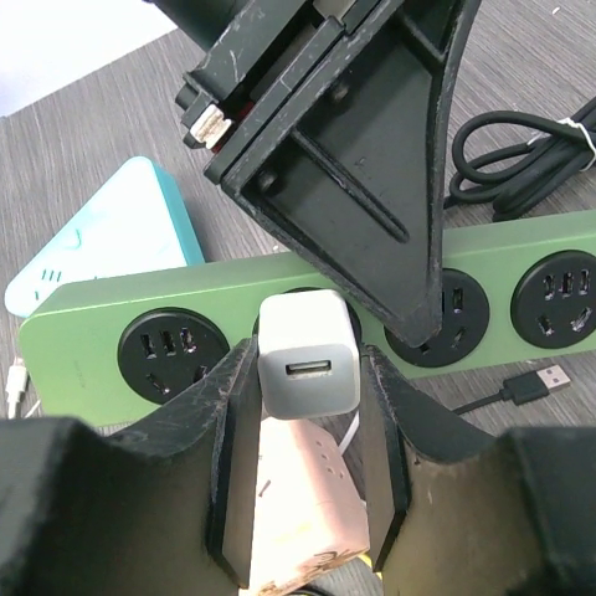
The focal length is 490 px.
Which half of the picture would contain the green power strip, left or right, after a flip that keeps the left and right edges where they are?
Left
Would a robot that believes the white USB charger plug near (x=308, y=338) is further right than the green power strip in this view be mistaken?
No
